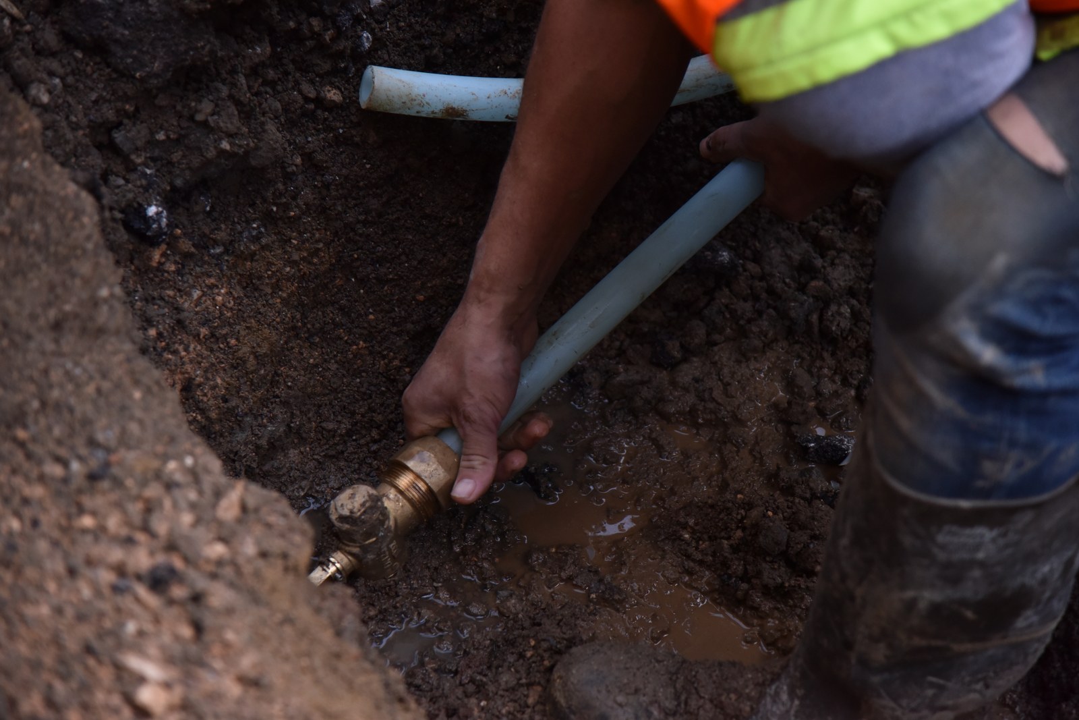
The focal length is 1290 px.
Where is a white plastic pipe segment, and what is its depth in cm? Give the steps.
Position in the image: (492, 91)
Edge pixels: (359, 97), (732, 84)
Size in pixels = √((732 - 359)² + (97 - 84)²) = 373 px
True size ≈ 31.6 cm
Distance = focal length · true size / size in pixels = 1290 · 31.6 / 373 = 109.3 cm
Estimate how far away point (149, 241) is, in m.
0.994
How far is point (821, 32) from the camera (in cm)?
70.2
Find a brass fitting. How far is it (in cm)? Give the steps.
Position in the image: (390, 511)
Edge pixels: (321, 584), (448, 446)
Size in pixels = √((448 - 321)² + (584 - 446)²) = 188 px
True size ≈ 14.4 cm
Distance = focal length · true size / size in pixels = 1290 · 14.4 / 188 = 98.8 cm
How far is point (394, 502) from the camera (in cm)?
98.4
